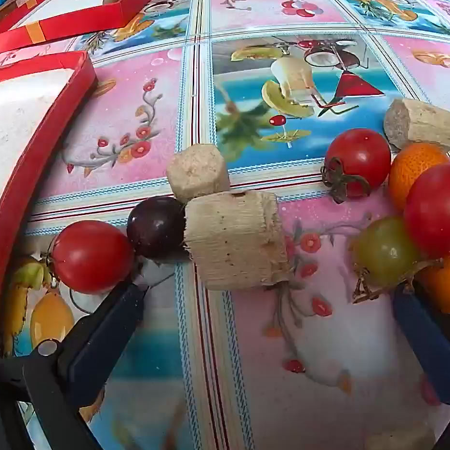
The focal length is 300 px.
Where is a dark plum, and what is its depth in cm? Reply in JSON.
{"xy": [156, 225], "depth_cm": 10.3}
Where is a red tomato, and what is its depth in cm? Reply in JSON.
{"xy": [92, 256], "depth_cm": 9.5}
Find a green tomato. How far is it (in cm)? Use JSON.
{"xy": [385, 249], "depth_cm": 10.0}
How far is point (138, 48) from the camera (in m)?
0.21
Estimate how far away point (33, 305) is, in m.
0.10
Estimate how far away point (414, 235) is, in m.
0.09
